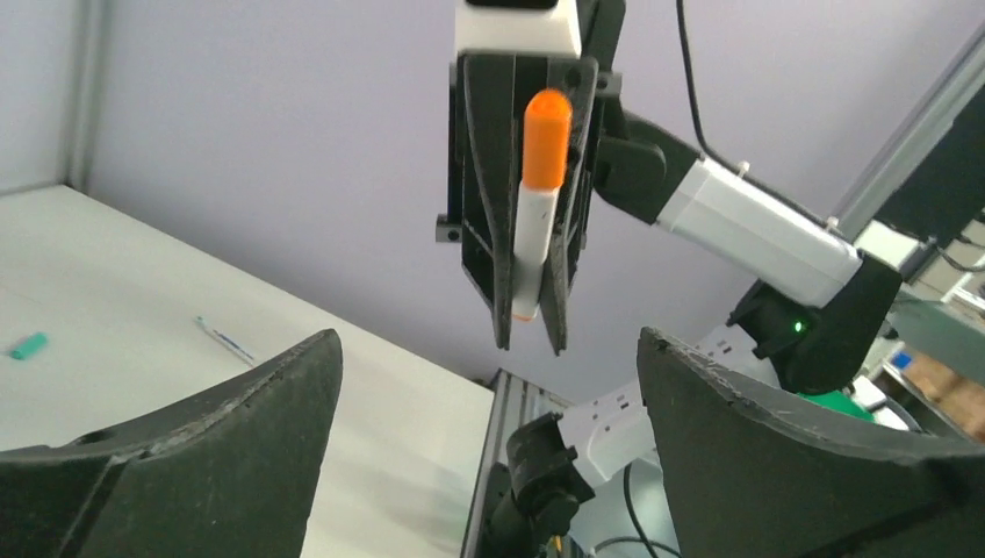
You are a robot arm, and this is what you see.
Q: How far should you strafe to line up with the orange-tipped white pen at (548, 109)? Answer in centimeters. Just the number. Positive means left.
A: -1.6
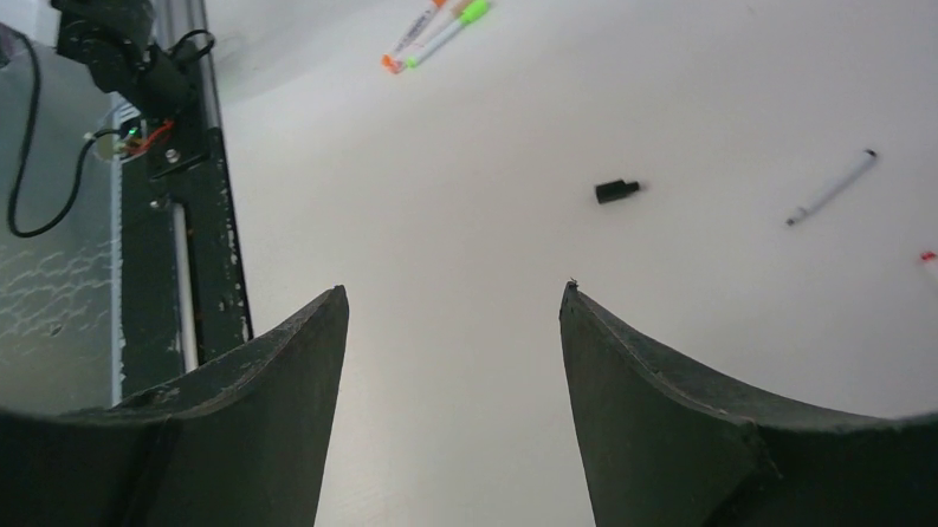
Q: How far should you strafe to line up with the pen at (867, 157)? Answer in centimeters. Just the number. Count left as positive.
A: -30.8
